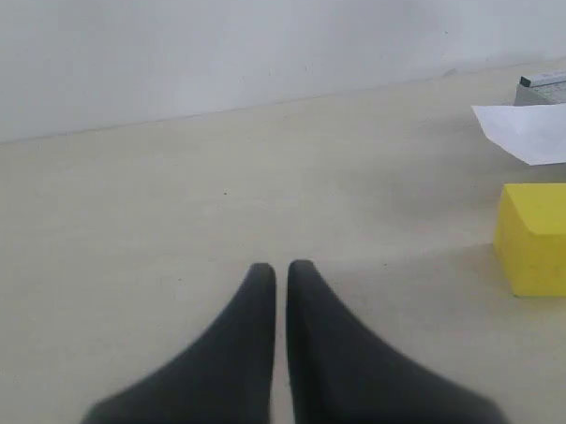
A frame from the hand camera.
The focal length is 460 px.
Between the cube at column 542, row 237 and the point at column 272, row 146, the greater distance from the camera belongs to the point at column 272, row 146.
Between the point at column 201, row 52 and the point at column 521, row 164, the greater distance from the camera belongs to the point at column 201, row 52.
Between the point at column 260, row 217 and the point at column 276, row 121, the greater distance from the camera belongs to the point at column 276, row 121.
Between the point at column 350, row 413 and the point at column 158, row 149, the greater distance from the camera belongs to the point at column 158, row 149.
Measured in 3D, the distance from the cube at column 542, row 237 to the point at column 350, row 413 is 309 mm.
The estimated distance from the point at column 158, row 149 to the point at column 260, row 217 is 220 mm.
